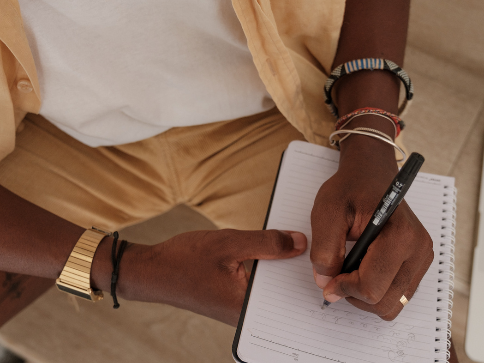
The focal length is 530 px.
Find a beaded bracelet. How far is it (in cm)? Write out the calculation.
Position in the image: (369, 66)
Edge pixels: (325, 81), (410, 79)
Size in the image = sqrt((410 - 325)^2 + (81 - 79)^2) = 85 px
Physical size: about 8.1 cm
Distance from the camera = focal length * physical size / size in the image = 530 * 8.1 / 85 = 50.5 cm
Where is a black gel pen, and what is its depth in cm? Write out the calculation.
Position in the image: (381, 214)
Edge pixels: (322, 308), (419, 154)
Size in the image = sqrt((419 - 322)^2 + (308 - 154)^2) = 182 px
Physical size: about 12.6 cm
Distance from the camera = focal length * physical size / size in the image = 530 * 12.6 / 182 = 36.7 cm
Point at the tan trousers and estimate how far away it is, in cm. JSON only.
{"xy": [152, 172], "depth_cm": 59.6}
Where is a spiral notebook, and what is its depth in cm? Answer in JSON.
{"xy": [343, 326], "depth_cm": 41.8}
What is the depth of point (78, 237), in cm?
50.4
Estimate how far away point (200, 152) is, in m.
0.581
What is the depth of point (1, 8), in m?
0.428
